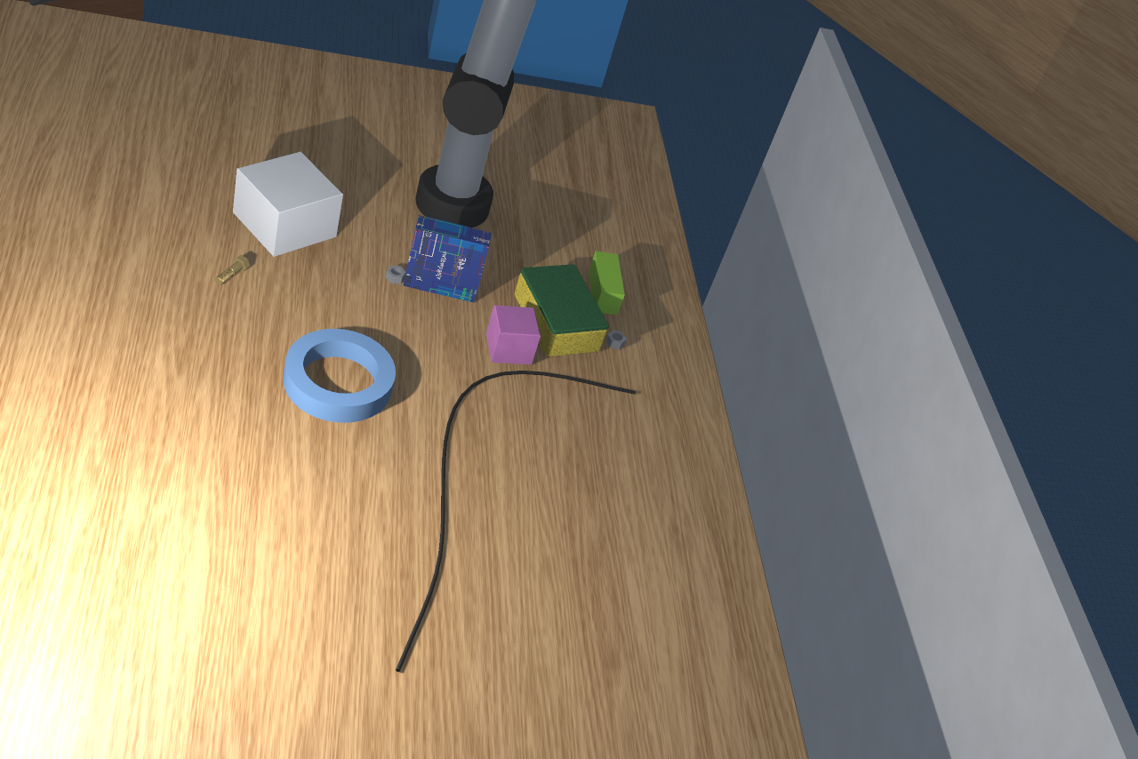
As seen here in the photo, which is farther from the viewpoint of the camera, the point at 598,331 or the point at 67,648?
the point at 598,331

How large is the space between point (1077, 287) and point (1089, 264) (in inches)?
4.74

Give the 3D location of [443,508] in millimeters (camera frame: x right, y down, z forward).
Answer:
(-121, 124, 1290)

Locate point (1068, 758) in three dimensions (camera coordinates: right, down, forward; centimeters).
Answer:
(42.7, 32.5, 114.9)

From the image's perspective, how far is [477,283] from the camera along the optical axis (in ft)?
4.916

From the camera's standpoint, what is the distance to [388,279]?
4.953 ft

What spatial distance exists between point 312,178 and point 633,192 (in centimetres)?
44.7

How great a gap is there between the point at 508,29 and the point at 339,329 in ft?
1.210

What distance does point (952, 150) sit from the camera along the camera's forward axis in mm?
3433

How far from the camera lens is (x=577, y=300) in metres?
1.502

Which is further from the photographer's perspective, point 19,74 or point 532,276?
point 19,74

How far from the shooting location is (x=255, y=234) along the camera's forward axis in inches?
59.19

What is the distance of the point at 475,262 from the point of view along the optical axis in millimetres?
1479

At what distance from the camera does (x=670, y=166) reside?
3059mm

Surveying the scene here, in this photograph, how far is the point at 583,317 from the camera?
4.869 ft

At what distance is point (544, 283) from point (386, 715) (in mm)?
563

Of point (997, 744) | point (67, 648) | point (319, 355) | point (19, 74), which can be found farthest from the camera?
point (19, 74)

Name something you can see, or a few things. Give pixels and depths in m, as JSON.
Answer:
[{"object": "nut", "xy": [616, 339], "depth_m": 1.534}]
